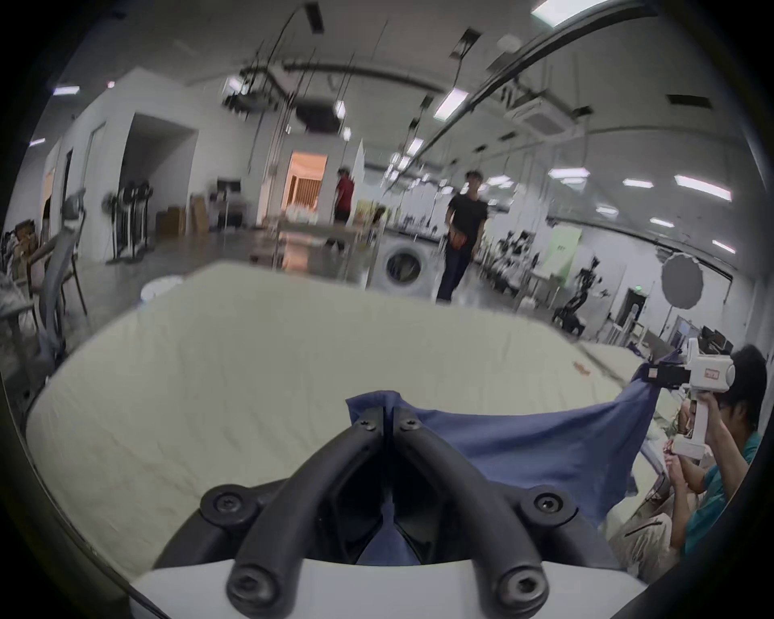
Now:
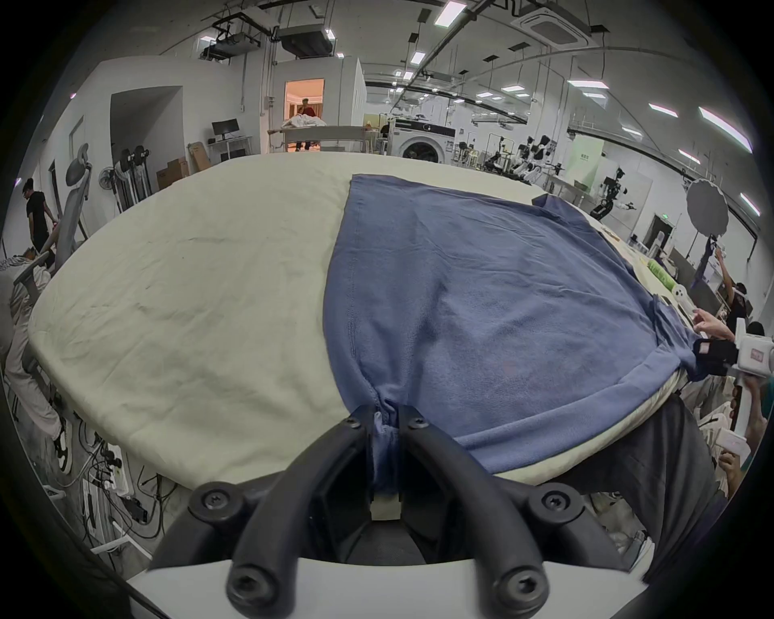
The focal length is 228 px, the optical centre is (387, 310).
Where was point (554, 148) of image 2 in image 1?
[532, 241]
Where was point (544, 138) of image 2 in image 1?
[524, 233]
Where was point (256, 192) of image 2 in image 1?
[236, 403]
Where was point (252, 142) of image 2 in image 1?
[250, 209]
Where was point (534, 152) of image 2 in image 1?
[513, 248]
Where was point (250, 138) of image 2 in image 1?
[249, 203]
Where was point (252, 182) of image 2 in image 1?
[231, 365]
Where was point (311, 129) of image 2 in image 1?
[303, 225]
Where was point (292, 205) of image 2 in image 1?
[273, 453]
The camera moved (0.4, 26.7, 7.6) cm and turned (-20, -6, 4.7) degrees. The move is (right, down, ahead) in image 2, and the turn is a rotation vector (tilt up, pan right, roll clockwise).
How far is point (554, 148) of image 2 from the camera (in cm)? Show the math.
Same point in image 1: (532, 241)
Lens distortion: too large to triangulate
Estimated depth ≈ 454.7 cm
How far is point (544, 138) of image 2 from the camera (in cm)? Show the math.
Same point in image 1: (524, 233)
Lens distortion: too large to triangulate
Estimated depth ≈ 321.9 cm
